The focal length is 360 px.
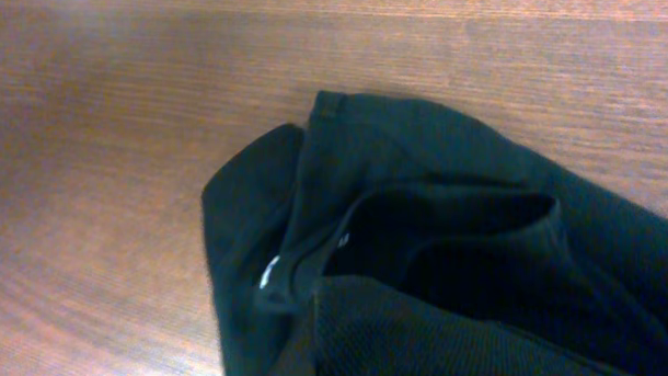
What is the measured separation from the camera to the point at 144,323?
23.7 centimetres

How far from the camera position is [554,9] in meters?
0.228

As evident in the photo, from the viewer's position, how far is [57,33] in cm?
35.2

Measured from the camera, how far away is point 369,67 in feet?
0.822

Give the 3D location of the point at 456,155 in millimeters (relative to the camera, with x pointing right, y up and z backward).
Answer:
(72, 19, -208)

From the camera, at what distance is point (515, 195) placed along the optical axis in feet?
0.632

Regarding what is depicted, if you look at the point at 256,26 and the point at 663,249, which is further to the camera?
the point at 256,26

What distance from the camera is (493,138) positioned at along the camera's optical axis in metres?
0.208

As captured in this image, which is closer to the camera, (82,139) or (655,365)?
(655,365)

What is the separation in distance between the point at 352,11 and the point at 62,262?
290 mm

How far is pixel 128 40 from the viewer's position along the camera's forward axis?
0.323 metres

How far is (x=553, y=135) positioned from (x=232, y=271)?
0.208 metres

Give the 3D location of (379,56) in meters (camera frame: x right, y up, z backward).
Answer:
(0.032, 0.093, -0.251)

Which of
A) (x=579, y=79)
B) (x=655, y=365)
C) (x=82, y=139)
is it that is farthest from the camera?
(x=82, y=139)

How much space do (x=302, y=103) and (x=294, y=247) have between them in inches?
4.12

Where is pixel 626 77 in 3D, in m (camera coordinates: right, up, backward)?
(0.172, 0.065, -0.204)

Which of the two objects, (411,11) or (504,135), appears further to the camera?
(411,11)

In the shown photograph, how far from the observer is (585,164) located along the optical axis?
0.646ft

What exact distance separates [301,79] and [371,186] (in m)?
0.104

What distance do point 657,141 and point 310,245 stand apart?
0.661ft

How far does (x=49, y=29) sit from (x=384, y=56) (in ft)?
1.135

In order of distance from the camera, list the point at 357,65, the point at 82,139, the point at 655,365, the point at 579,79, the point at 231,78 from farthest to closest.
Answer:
the point at 82,139 > the point at 231,78 > the point at 357,65 > the point at 579,79 > the point at 655,365

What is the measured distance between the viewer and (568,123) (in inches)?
8.09
